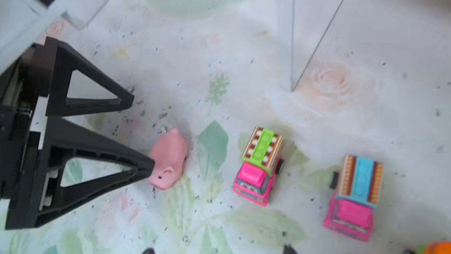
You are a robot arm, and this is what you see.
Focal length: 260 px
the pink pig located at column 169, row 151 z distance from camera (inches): 8.8
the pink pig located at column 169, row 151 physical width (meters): 0.029
